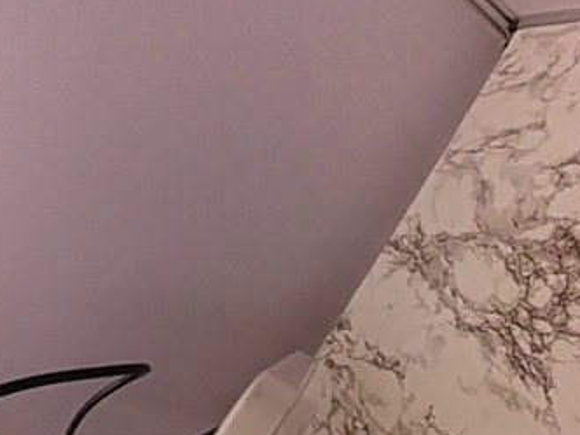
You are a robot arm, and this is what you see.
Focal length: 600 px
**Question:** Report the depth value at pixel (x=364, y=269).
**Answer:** Around 0.835 metres

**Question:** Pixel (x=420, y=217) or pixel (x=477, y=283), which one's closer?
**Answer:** Pixel (x=477, y=283)

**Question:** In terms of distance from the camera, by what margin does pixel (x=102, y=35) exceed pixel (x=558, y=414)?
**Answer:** Around 0.284 metres

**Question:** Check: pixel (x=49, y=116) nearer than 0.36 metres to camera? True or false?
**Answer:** False

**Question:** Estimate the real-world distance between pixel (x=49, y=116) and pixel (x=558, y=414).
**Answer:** Around 0.629 metres

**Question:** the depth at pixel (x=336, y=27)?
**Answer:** Around 0.781 metres

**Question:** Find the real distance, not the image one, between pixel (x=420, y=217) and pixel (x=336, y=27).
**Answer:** Around 0.277 metres

